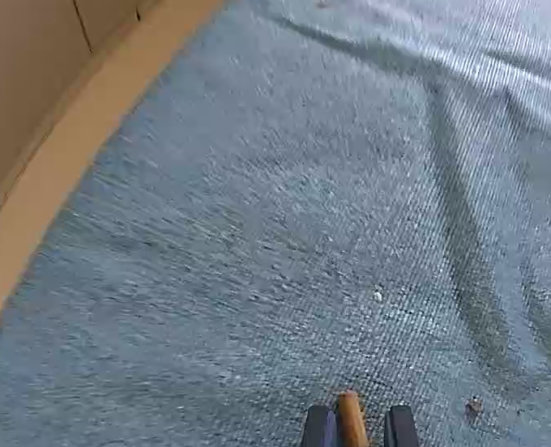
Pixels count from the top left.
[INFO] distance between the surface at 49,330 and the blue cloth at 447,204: 5 inches
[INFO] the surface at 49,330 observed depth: 5 inches
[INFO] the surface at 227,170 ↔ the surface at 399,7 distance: 4 inches
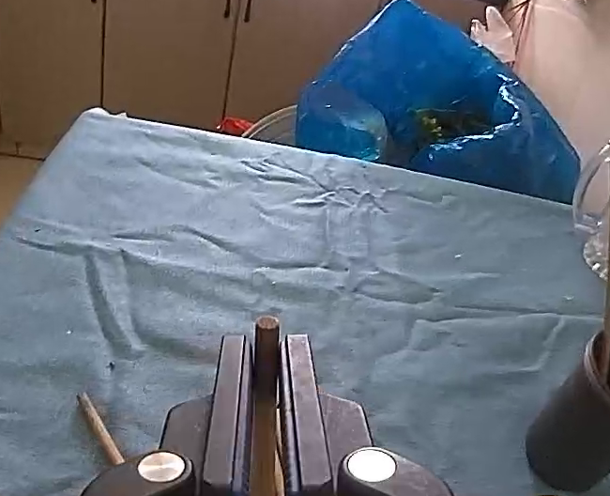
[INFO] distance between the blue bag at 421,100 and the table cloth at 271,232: 20 inches
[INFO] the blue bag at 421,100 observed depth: 36 inches
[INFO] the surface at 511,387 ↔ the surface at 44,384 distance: 14 inches
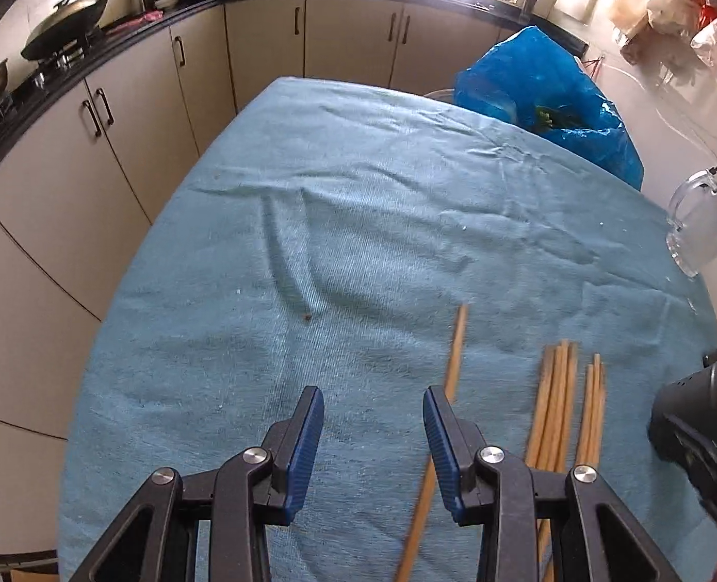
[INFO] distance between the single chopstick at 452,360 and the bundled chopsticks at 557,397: 3 inches
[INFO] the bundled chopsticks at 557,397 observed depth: 7 inches
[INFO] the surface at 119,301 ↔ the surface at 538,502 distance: 10 inches
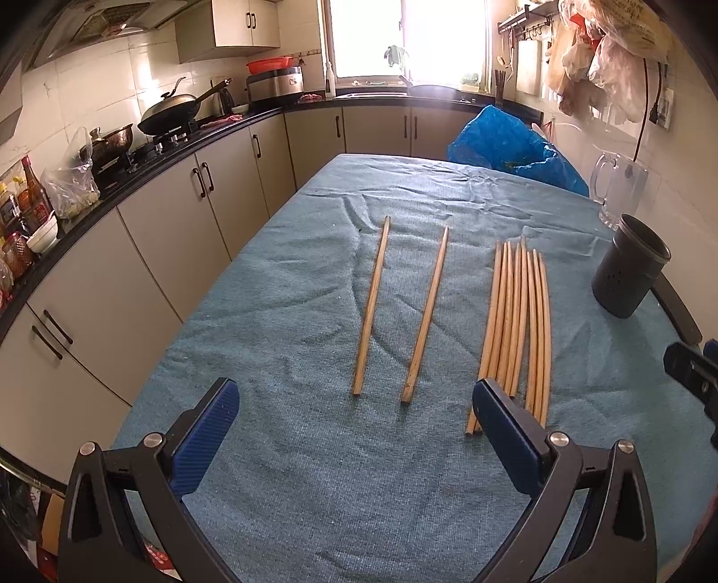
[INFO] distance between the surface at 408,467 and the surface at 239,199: 51 inches
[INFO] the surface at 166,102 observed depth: 29 inches
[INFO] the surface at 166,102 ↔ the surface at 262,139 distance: 22 inches
